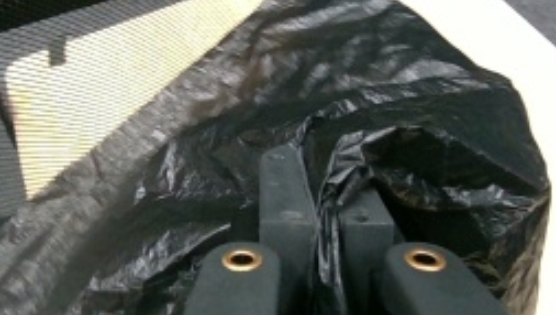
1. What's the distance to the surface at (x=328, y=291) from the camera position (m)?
0.079 m
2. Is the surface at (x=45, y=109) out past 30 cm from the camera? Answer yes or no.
yes
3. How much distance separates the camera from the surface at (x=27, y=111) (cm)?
54.1 cm
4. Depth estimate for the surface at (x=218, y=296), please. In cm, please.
6.4 cm
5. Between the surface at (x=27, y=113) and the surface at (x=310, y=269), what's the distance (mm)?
549 mm
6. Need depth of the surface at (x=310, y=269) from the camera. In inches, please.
3.2 in
